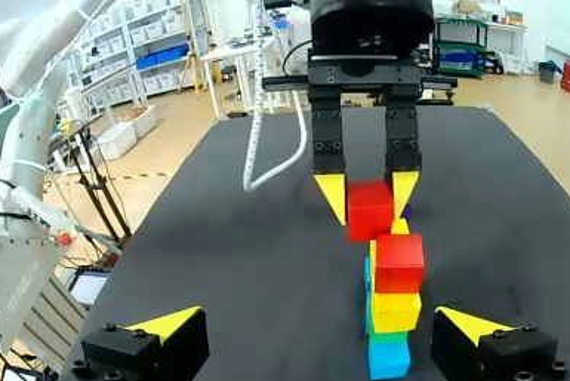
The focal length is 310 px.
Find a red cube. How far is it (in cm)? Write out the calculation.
Location: (399, 254)
Opposite edges: (399, 234), (399, 292)
Span in the image = 292 - 234 = 58 px
Actual span: about 3.8 cm
Distance = focal length * actual span / span in the image = 310 * 3.8 / 58 = 20.3 cm
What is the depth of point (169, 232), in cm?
40.9
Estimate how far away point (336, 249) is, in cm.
36.3
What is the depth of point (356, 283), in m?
0.32
